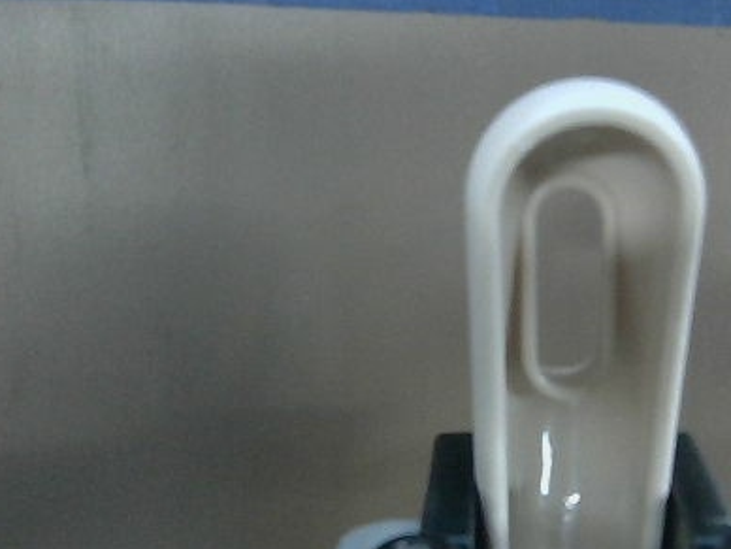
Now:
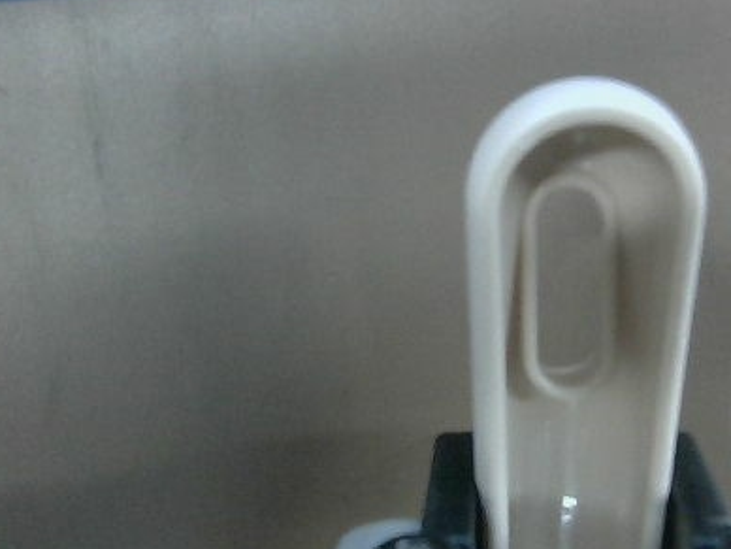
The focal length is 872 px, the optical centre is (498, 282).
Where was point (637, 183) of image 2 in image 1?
moved
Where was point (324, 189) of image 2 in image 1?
[307, 210]
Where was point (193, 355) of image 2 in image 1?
[161, 359]
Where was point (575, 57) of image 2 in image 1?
hidden
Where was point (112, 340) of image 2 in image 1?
[82, 338]
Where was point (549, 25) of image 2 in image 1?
[538, 75]
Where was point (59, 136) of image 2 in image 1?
[49, 134]
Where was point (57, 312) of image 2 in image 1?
[30, 305]
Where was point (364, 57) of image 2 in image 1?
[358, 87]
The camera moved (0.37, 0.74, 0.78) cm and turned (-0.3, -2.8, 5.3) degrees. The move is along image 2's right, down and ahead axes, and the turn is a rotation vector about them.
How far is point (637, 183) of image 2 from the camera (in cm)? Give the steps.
Match in image 1: it moved, so can't triangulate
Estimated depth ≈ 13.1 cm
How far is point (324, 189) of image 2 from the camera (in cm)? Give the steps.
Match in image 1: (307, 210)
Lens distortion: small
Corrected for the turn = (307, 210) rotated by (0.3, 2.8, -5.3) degrees = (345, 222)
Disparity in y = 222 - 189 = 33 px
Pixels from centre = 222 - 282 = -60 px
Depth = (focal length · move down - pixels from centre · move ahead) / disparity = (872 · 0.74 - (-60) · 0.78) / 33 = (645.28 - (-46.8)) / 33 = 692.08 / 33 = 21.0 cm
